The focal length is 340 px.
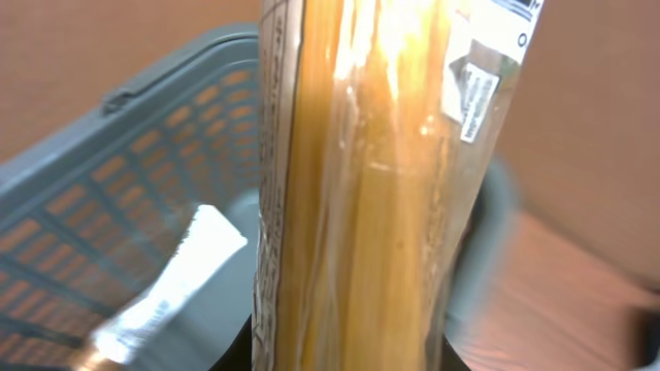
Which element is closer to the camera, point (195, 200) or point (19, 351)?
point (19, 351)

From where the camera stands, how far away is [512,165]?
0.586 meters

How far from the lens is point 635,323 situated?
537 mm

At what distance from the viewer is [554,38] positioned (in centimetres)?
42.9

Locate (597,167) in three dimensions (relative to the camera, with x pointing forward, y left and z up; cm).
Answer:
(49.9, -40.2, 2.9)

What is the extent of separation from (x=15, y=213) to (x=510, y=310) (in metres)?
0.595

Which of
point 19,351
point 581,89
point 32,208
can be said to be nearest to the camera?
point 32,208

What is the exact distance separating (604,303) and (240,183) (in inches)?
24.17

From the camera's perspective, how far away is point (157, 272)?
40.4cm

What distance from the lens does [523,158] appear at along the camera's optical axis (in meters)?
0.565

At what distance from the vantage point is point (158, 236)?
373 mm

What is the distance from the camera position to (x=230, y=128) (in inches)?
14.95

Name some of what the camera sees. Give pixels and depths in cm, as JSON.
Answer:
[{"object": "white tube", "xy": [170, 278], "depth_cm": 37.7}, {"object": "grey basket", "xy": [156, 135], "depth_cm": 29.5}]

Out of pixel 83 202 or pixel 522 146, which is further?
pixel 522 146

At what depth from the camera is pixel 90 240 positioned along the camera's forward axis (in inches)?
11.52

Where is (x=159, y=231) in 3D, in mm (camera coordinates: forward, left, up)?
(370, 190, -50)

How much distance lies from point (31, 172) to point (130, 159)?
71 mm

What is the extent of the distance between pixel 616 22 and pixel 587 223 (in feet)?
1.093
